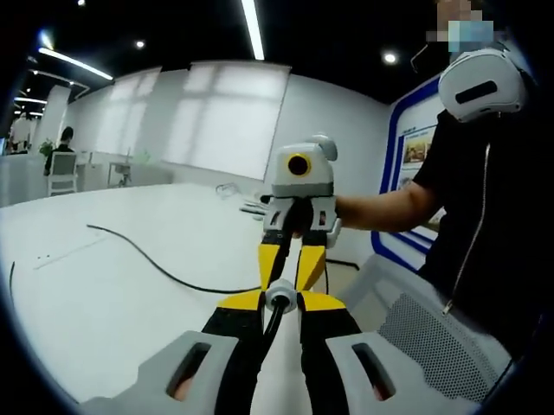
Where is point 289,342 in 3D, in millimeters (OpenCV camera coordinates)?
(16, 215, 238)

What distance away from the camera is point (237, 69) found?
2.234m

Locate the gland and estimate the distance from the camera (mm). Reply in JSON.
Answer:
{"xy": [280, 298], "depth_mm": 113}

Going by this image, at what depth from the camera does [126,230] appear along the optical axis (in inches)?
17.18

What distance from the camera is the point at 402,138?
76.32 inches

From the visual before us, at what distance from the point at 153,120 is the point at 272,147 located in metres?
2.268

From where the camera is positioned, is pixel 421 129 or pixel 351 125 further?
pixel 351 125

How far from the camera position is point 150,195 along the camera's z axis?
3.091ft

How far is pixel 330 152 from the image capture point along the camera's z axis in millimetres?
222

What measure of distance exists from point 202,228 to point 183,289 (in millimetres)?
391

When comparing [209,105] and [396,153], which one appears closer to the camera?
[396,153]

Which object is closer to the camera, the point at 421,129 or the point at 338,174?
the point at 421,129

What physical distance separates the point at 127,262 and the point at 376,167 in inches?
113.27

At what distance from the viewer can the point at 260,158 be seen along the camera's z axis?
2537 mm

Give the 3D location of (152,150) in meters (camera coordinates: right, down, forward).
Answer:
(-2.228, -1.040, 2.535)

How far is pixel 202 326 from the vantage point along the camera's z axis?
228mm

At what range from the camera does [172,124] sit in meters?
2.439

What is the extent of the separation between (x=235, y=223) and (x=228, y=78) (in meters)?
2.644
